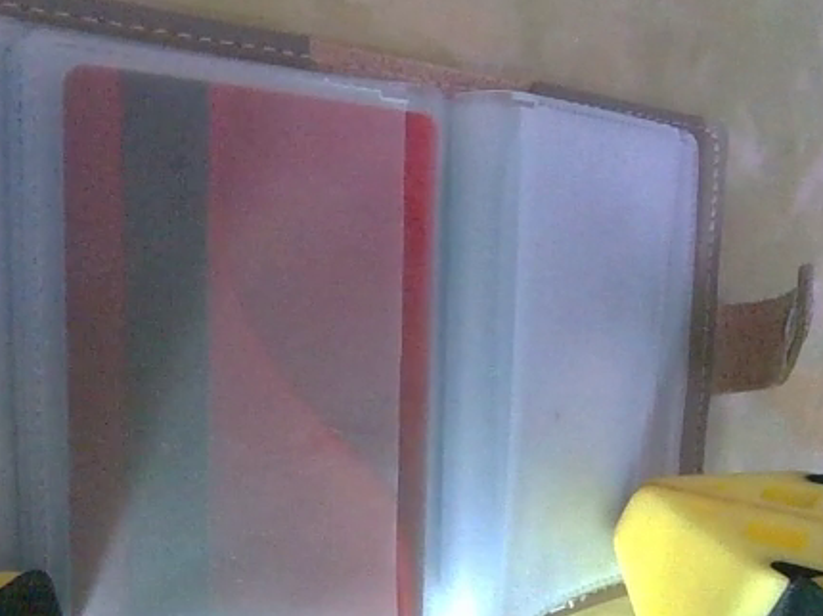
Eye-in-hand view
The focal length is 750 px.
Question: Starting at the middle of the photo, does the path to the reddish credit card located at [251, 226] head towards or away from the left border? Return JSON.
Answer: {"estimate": "towards"}

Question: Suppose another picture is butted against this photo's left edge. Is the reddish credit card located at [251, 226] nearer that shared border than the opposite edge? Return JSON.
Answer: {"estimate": "yes"}

